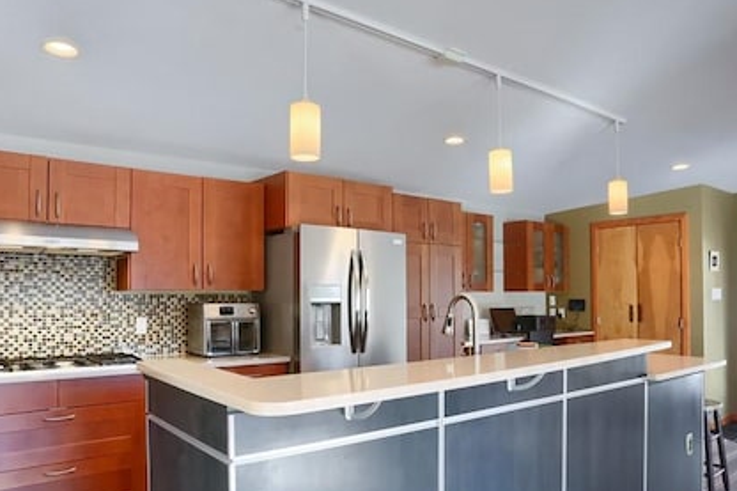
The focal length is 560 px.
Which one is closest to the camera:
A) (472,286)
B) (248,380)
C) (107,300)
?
(248,380)

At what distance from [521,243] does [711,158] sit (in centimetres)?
190

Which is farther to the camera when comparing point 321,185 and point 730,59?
point 321,185

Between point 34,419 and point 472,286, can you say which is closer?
point 34,419

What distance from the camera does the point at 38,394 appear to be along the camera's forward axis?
9.67 ft

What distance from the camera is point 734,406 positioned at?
5.58 m

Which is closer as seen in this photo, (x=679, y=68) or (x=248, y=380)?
(x=248, y=380)

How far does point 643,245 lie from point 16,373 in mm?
5524

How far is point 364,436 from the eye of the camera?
1725 mm

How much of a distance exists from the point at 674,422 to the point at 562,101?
6.82 feet

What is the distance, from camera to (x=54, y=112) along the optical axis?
3223mm

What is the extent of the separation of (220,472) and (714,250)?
560 cm

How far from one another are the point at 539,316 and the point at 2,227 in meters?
4.73

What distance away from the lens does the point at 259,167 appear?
14.3 feet

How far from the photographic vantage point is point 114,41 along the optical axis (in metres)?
2.66

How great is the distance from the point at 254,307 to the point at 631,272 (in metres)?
4.05

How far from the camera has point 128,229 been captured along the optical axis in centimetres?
355

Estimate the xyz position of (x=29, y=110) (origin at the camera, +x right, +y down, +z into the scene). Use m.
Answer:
(-1.84, -0.72, 3.19)

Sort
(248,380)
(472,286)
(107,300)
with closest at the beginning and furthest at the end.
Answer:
(248,380), (107,300), (472,286)

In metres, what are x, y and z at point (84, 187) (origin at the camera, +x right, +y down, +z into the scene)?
(-1.69, -0.34, 3.44)

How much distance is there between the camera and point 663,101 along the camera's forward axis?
3745 mm

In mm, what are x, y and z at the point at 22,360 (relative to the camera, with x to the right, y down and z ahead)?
(-2046, 690, 3322)

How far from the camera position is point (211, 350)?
12.2ft
